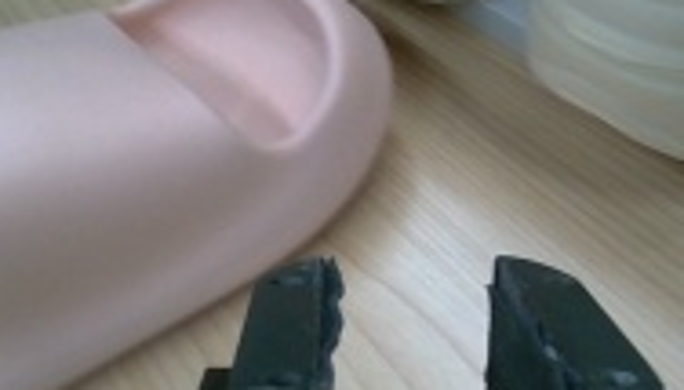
### Would you say the spot at (x=405, y=27) sits under 60 cm away from the camera?
yep

### Camera distance of the spot at (x=67, y=355) (cm)?
approximately 20.7 cm

### I want to know how far the spot at (x=70, y=275) is from the camera. Give it in cm.
approximately 19.6 cm

### the depth at the spot at (x=165, y=143) (cm)?
approximately 19.3 cm

### what's the real distance the spot at (x=67, y=355) to the spot at (x=478, y=388)
Give it in cm.
approximately 10.8 cm

### Let me check the distance from the spot at (x=27, y=307) to the spot at (x=70, y=275). Give it in cm.
approximately 1.4 cm

### please estimate depth for the spot at (x=27, y=307)
Give it in cm.
approximately 19.5 cm

